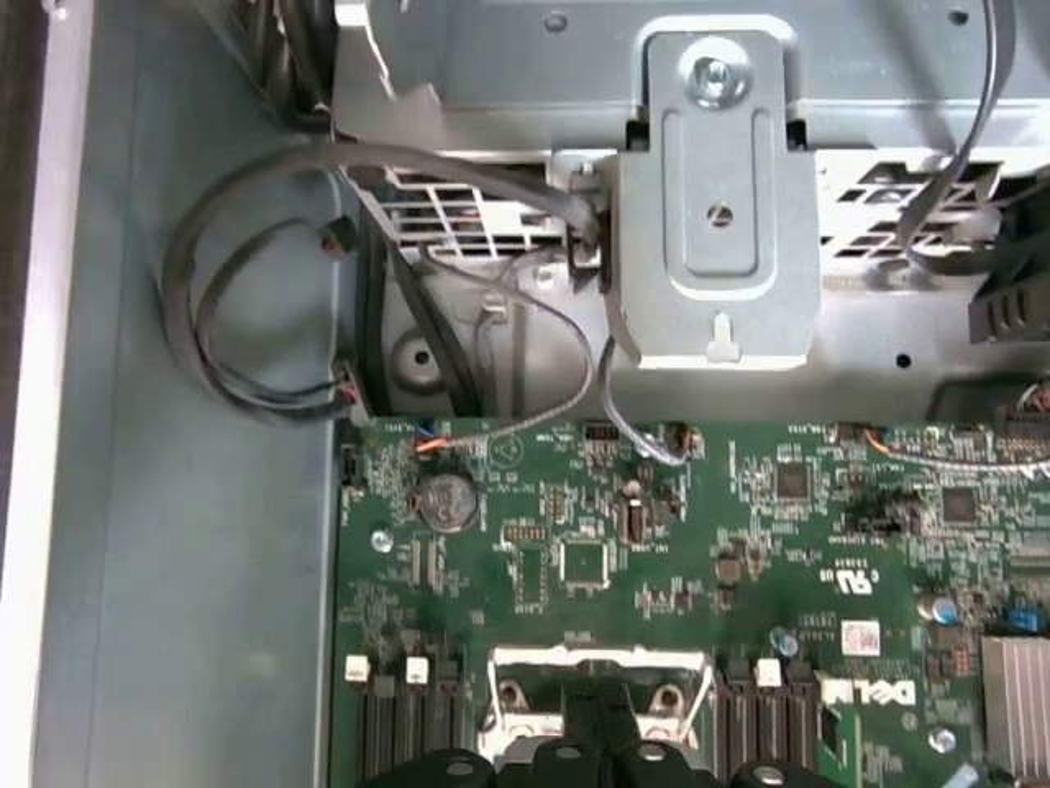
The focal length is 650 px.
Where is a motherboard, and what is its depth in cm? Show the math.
Position in the image: (804, 598)
Edge pixels: (689, 426), (689, 751)
Size in pixels = 751 - 426 = 325 px
True size: about 11.2 cm
Depth = focal length * true size / size in pixels = 650 * 11.2 / 325 = 22.4 cm
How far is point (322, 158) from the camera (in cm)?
13.7
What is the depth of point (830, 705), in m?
0.206
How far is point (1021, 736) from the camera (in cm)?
20.8
